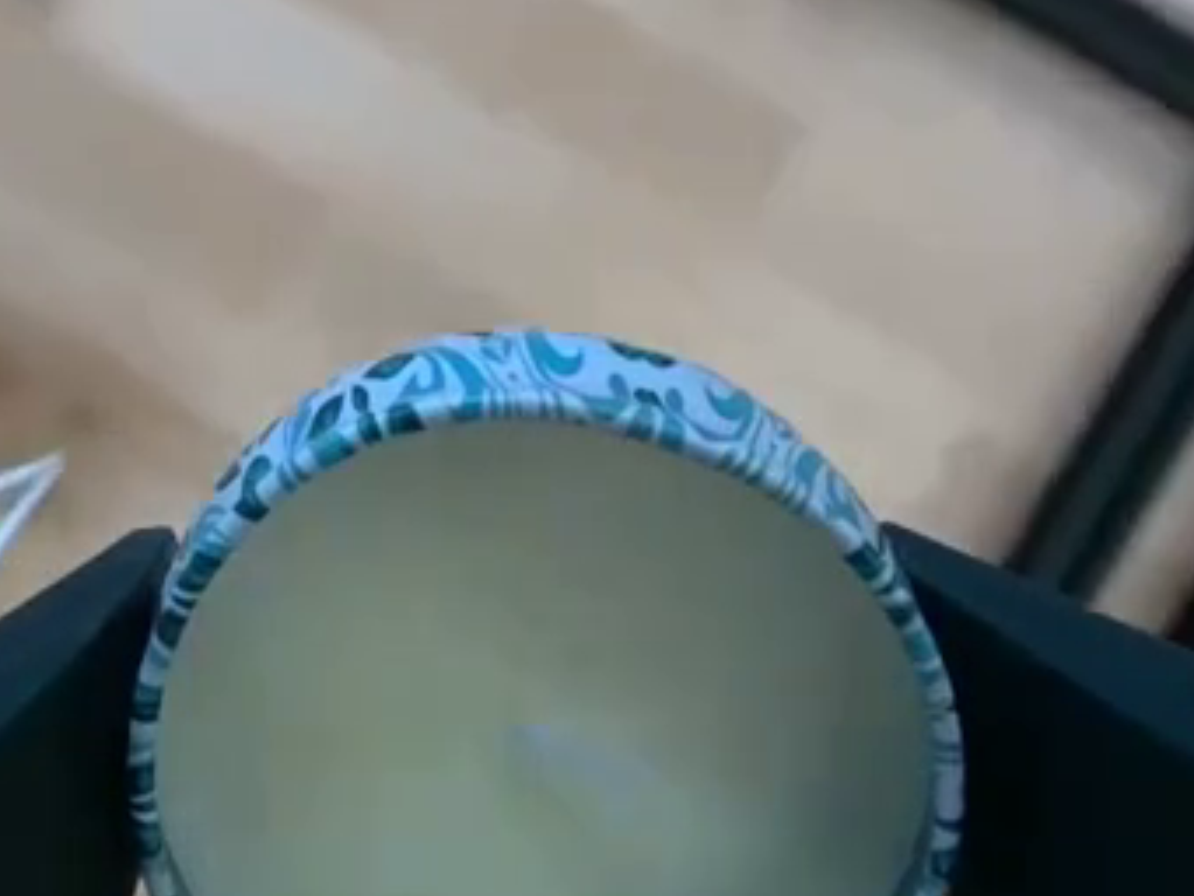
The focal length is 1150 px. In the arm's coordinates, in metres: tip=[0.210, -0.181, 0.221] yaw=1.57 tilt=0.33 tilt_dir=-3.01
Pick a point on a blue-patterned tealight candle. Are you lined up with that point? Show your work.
Blue-patterned tealight candle: at (547, 701)
Going straight down, the gripper lands at: (540, 595)
Gap right in the picture ~ -0.001 m
Gap up in the picture ~ -0.002 m
Picture right, in the arm's axes = (cos(yaw), sin(yaw)) = (cos(1.57), sin(1.57)) = (0.001, 1.000)
Picture up, in the arm's axes = (-sin(yaw), cos(yaw)) = (-1.000, 0.001)
Move = gap right * picture right + gap up * picture up = -0.001 * (0.001, 1.000) + (-0.002) * (-1.000, 0.001) = (0.002, -0.001) m
Target = tip + move = (0.210, -0.181) + (0.002, -0.001) = (0.212, -0.182) m
Distance to move = sqrt(0.002**2 + (-0.001)**2) = 0.002 m
Lined up (within 0.02 m)? 0.002 < 0.02, so yes
